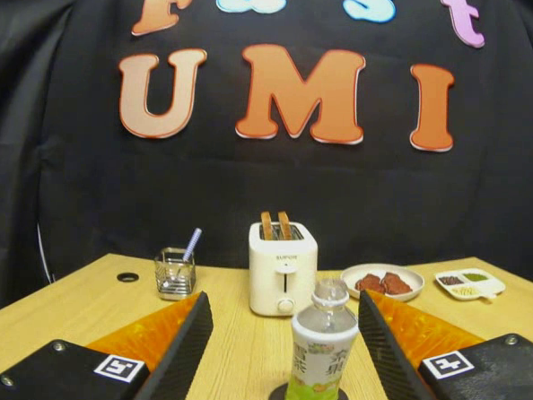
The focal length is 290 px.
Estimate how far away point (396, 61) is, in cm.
83.9
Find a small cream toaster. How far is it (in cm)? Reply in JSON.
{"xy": [283, 259], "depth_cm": 48.6}
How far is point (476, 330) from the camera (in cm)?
38.4
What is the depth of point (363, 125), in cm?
83.1
